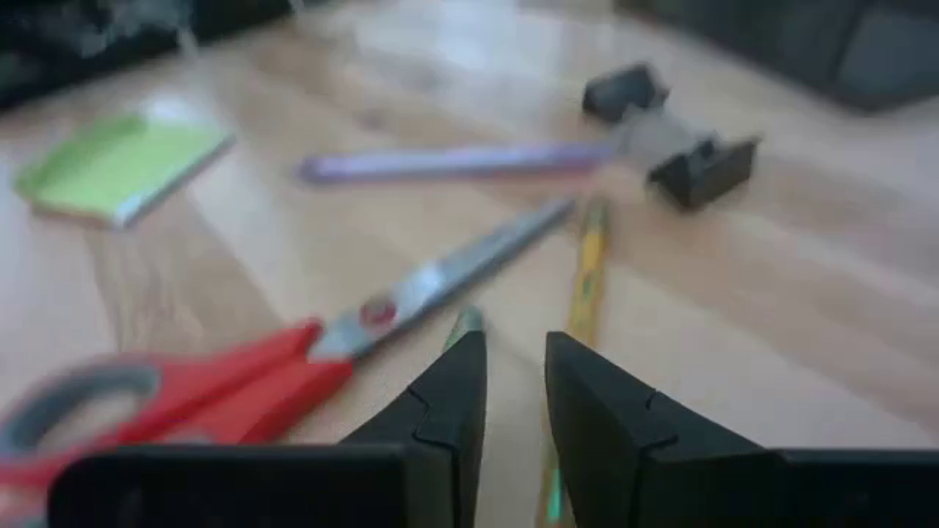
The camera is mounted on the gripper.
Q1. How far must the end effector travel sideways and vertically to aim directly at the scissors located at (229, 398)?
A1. 7.4 centimeters to the left, then 2.0 centimeters down

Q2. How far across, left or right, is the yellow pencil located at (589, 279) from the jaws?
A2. 2.4 centimeters to the right

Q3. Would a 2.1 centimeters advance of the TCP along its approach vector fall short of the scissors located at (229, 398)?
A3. no

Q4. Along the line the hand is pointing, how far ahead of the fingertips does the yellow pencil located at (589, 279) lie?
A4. ~3.6 centimeters

